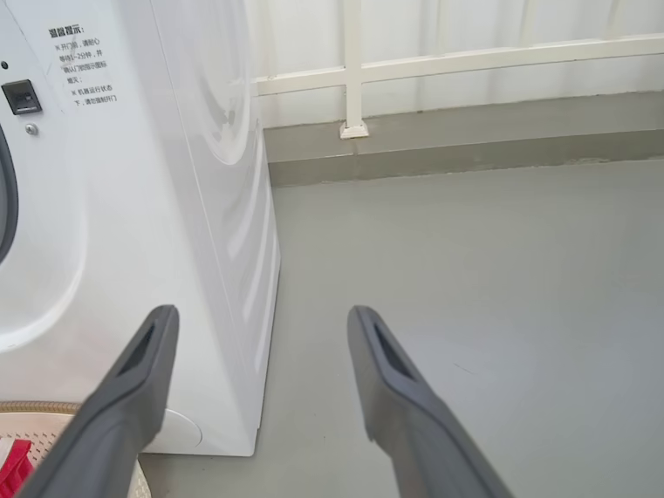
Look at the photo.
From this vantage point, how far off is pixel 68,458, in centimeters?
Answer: around 5.7 cm
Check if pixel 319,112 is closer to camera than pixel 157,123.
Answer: no
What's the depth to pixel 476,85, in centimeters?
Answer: around 127.2 cm
